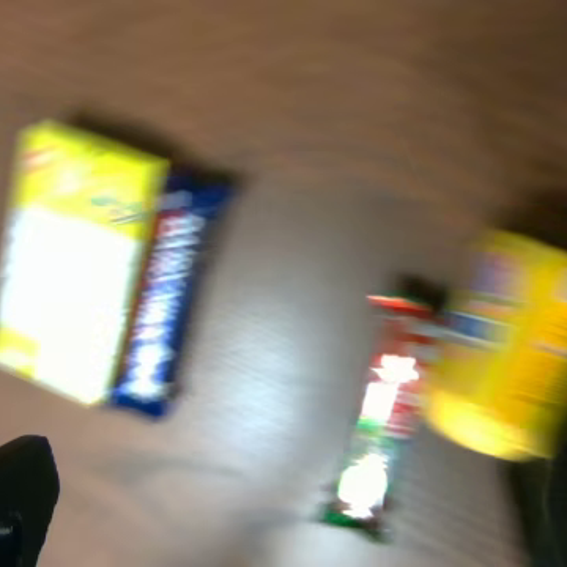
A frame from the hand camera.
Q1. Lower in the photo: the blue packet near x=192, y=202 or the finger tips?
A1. The finger tips

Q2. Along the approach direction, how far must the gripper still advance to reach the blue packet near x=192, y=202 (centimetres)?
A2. 19.1

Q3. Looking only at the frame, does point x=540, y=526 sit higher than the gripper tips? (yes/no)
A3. No

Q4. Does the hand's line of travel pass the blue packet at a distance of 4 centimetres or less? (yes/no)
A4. No

